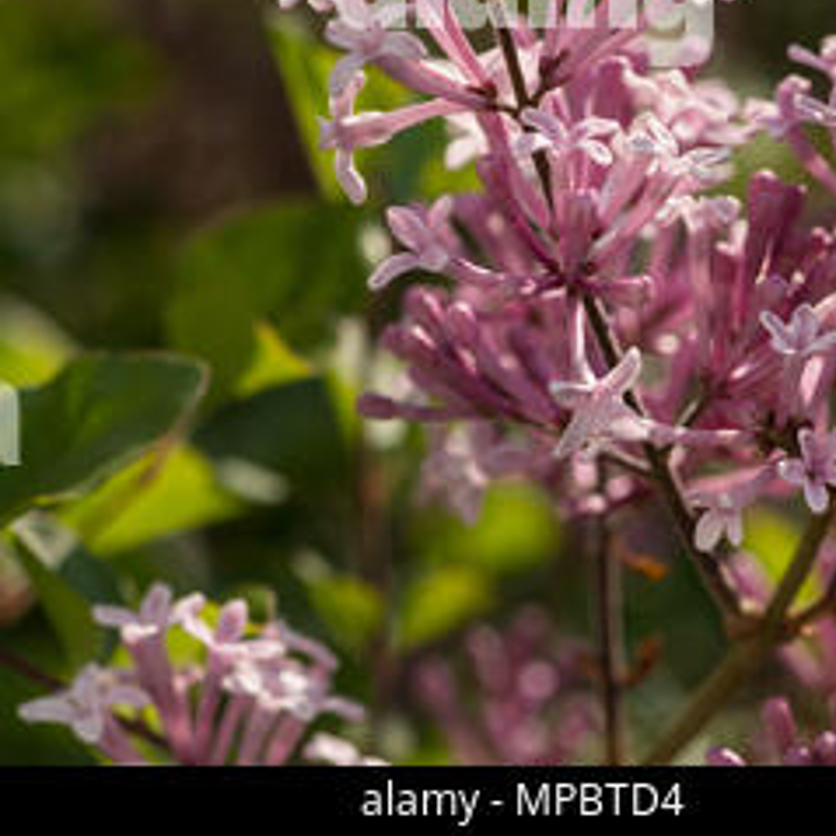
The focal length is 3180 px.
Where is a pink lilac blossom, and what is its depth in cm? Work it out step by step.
Pixel: (201, 690)
Edges: (29, 701), (362, 711)
Span in the image = sqrt((362 - 29)^2 + (711 - 701)^2) = 333 px
True span ≈ 3.1 cm
Distance = focal length * true span / span in the image = 3180 * 3.1 / 333 = 29.6 cm
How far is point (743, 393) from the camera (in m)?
0.284
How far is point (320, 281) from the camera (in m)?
0.352
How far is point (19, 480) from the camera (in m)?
0.306
